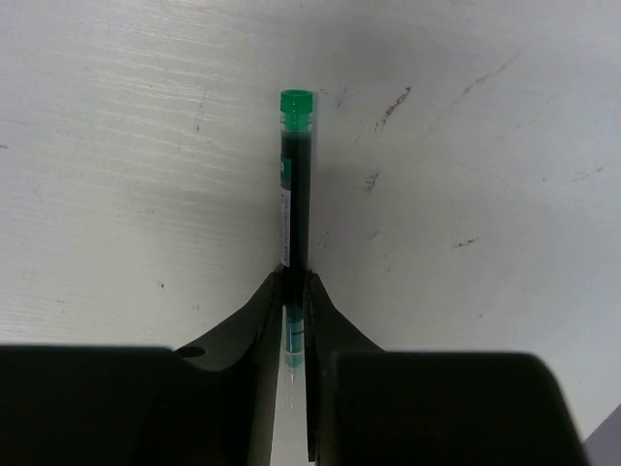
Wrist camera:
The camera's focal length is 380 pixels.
<question>What distance separates the spot at pixel <104, 180> from the camera (centimetres)?</question>
<answer>12.5</answer>
<question>From the camera's viewpoint, is the spot at pixel <308, 23> closer in than the spot at pixel <488, 212>?</question>
<answer>yes</answer>
<question>Who's farther from the camera here, the spot at pixel <125, 119> or the spot at pixel <82, 294>?</question>
<answer>spot at pixel <82, 294></answer>
<question>How far does the spot at pixel <42, 256> lie from the point of view of this shot (centimetres)?</question>
<answer>14.0</answer>
<question>So how far away from us is the spot at pixel <296, 83> in this picture (centimetres)?</question>
<answer>11.1</answer>
